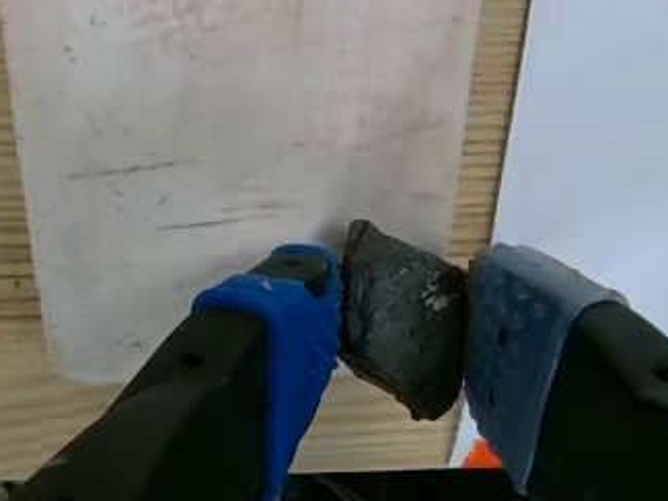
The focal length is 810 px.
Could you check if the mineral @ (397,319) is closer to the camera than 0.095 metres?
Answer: No.
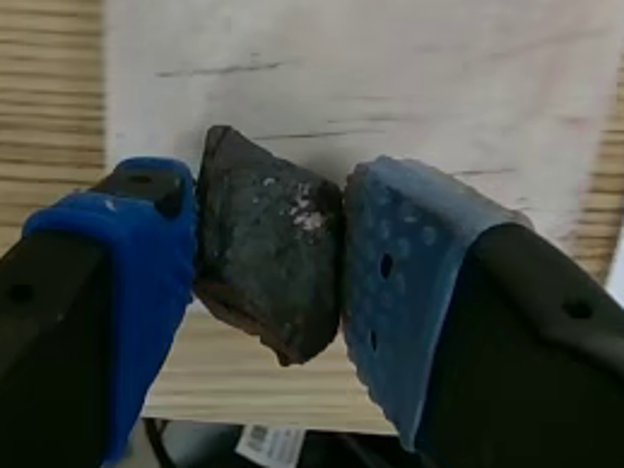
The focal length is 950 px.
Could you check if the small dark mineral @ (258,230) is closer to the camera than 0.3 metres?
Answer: Yes.
